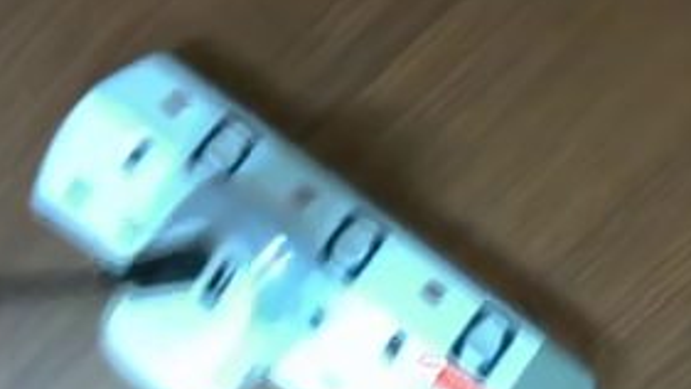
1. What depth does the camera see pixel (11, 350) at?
around 33.3 centimetres
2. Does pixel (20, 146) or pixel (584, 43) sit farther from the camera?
pixel (20, 146)
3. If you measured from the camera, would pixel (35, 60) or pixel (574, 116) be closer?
pixel (574, 116)
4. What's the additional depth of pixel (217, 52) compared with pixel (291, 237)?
around 5.9 centimetres
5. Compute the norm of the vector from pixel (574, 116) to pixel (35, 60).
around 20.1 centimetres
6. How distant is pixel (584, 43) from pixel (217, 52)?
around 13.1 centimetres
